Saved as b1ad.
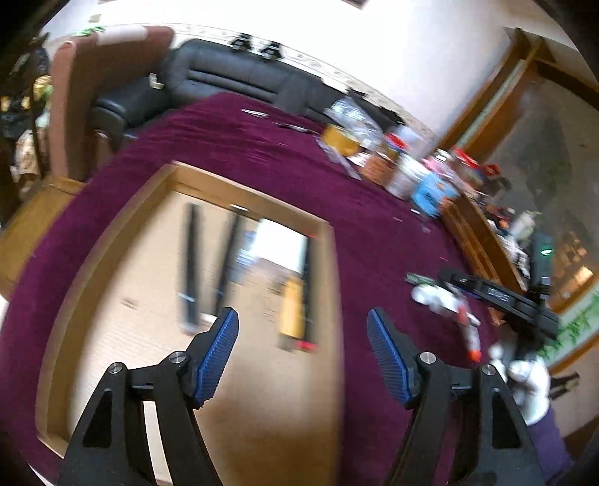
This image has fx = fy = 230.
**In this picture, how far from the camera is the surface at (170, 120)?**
32.2 centimeters

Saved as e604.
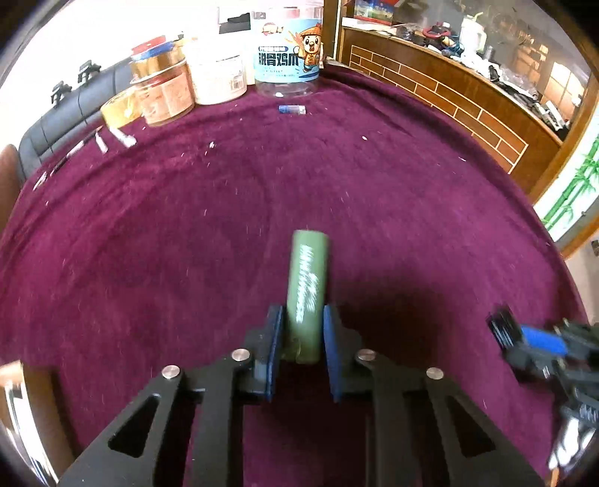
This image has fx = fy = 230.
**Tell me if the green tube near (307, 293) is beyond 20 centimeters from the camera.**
no

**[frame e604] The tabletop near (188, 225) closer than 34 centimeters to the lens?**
yes

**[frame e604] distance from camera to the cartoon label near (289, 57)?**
21.7 centimeters

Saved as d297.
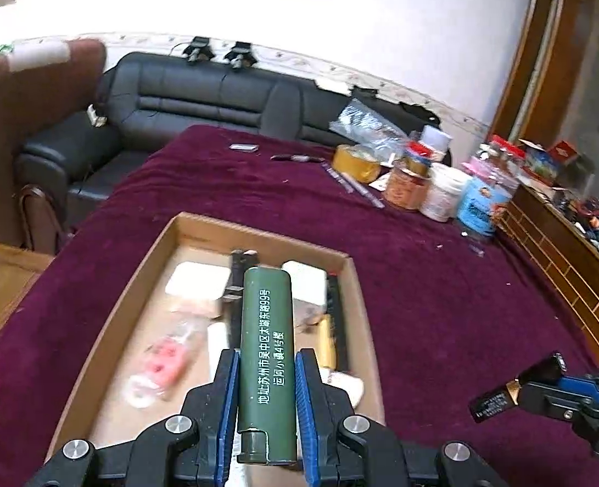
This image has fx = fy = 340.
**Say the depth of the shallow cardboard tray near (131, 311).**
25.0 centimeters

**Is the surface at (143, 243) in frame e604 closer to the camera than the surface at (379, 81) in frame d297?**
yes

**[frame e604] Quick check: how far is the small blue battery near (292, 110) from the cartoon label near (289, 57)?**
8.3 centimeters

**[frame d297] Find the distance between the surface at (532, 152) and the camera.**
123.1 centimeters

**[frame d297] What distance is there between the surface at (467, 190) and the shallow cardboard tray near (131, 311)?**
66.7 centimeters

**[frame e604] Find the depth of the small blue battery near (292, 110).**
24.3 centimeters

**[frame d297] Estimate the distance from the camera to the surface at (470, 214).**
65.0 centimeters

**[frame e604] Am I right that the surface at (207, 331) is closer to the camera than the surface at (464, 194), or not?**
yes

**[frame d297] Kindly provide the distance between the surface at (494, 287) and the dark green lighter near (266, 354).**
54.8 centimeters

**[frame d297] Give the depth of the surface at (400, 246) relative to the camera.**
52.8 centimeters

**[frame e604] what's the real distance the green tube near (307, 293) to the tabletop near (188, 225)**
10.3 centimeters

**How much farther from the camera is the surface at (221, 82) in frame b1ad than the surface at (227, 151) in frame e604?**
85.0 centimeters

